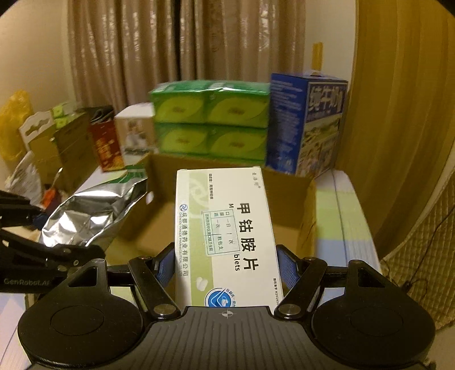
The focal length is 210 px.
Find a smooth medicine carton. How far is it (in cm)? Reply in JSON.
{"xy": [224, 227], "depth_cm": 13.8}
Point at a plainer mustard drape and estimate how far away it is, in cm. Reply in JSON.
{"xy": [398, 113], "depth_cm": 44.7}
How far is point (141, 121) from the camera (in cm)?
48.3
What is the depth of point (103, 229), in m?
0.17
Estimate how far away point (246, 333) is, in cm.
4.9
